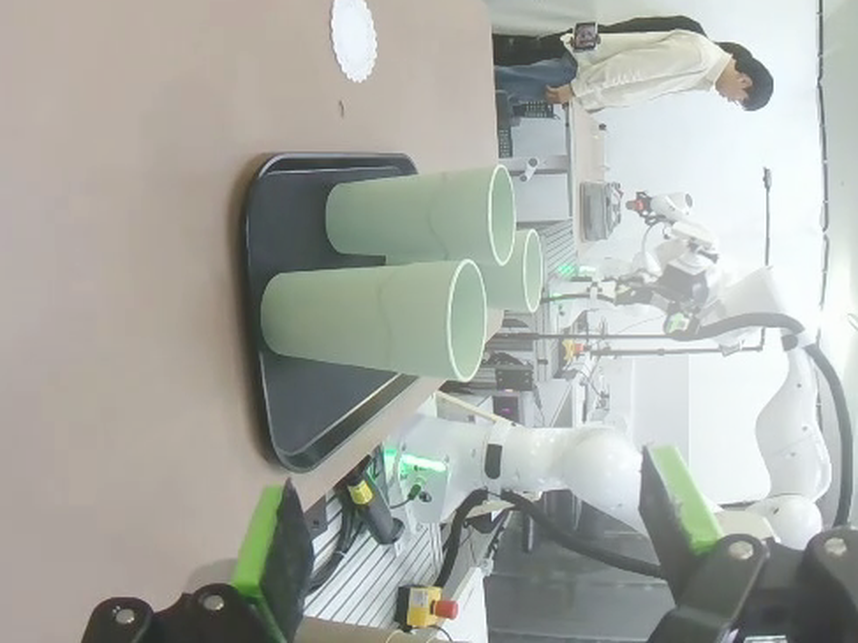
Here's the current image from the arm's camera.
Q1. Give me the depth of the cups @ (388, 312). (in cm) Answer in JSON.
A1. {"estimate_cm": 41.7}

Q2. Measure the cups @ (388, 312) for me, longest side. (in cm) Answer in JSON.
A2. {"estimate_cm": 17.1}

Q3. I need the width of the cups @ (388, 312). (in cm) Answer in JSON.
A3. {"estimate_cm": 7.3}

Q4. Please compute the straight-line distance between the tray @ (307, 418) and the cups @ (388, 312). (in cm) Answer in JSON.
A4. {"estimate_cm": 19.0}

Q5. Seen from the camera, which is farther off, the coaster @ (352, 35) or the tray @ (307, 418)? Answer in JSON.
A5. {"estimate": "coaster"}

